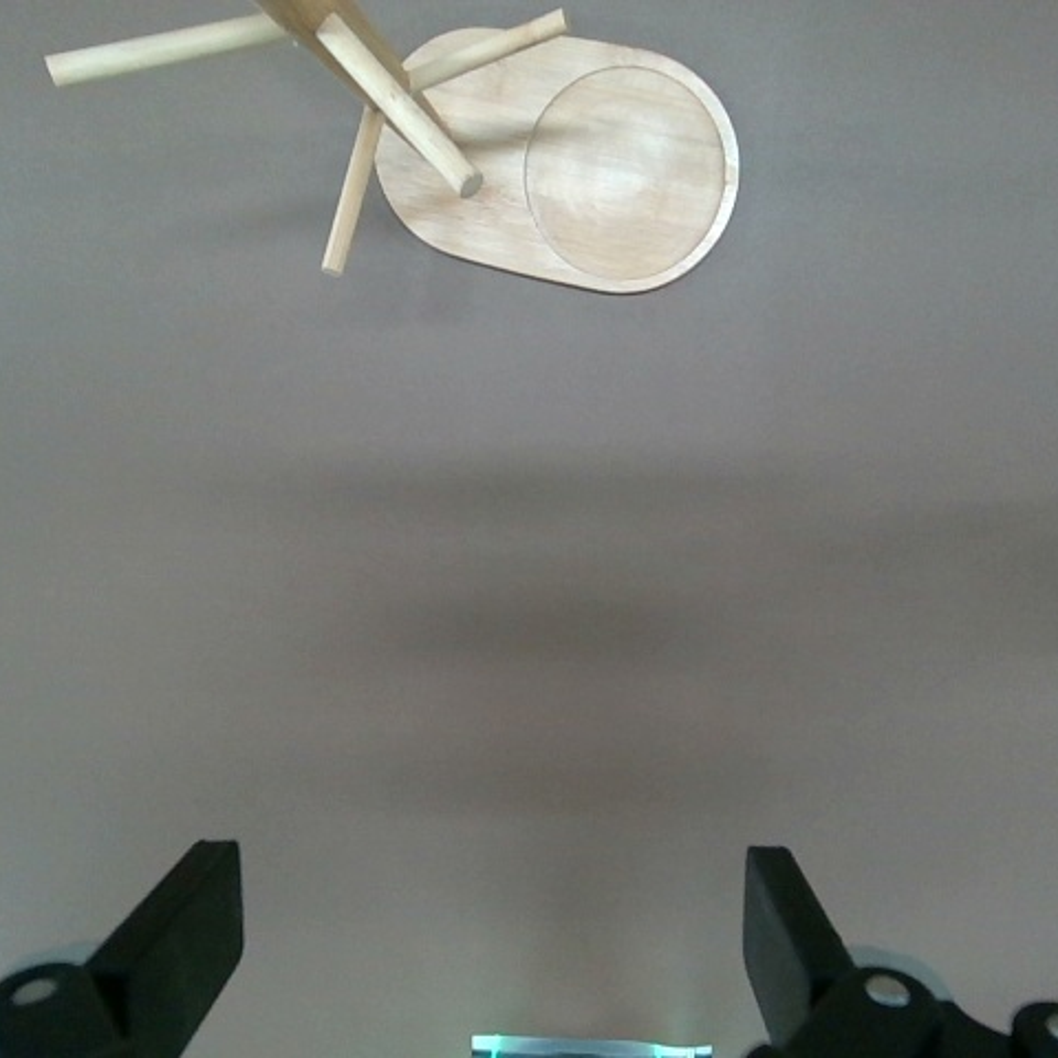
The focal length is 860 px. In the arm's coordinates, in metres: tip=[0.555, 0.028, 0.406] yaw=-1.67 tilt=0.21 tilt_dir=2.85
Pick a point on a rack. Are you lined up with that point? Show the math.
Rack: at (600, 188)
Where the gripper would land: (559, 450)
Gap right in the picture ≈ 0.026 m
Gap up in the picture ≈ 0.158 m
Picture right, in the arm's axes = (cos(yaw), sin(yaw)) = (cos(-1.67), sin(-1.67)) = (-0.099, -0.995)
Picture up, in the arm's axes = (-sin(yaw), cos(yaw)) = (0.995, -0.099)
Move = gap right · picture right + gap up · picture up = 0.026 · (-0.099, -0.995) + 0.158 · (0.995, -0.099) = (0.155, -0.042) m
Target = tip + move = (0.555, 0.028) + (0.155, -0.042) = (0.710, -0.014) m
Distance to move = √(0.155² + (-0.042)²) = 0.161 m
Lined up (within 0.02 m)? 0.161 ≥ 0.02, so no
